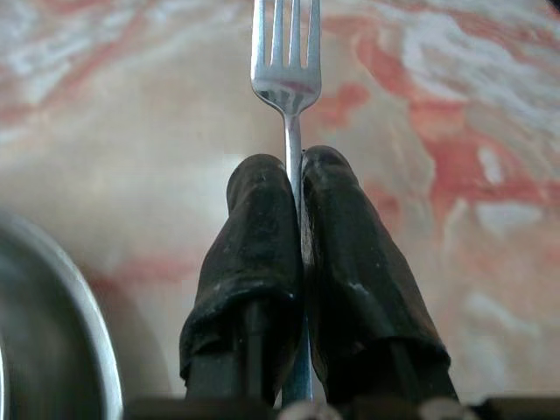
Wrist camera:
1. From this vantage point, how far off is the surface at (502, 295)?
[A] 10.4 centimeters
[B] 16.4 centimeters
B
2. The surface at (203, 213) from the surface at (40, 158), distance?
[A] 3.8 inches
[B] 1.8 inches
A
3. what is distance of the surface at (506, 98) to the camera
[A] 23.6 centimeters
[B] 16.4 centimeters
A
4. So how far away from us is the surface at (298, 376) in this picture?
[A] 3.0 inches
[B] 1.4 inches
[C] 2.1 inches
A
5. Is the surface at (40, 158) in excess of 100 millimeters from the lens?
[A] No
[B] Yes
B
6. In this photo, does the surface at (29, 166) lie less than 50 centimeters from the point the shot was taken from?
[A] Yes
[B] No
A
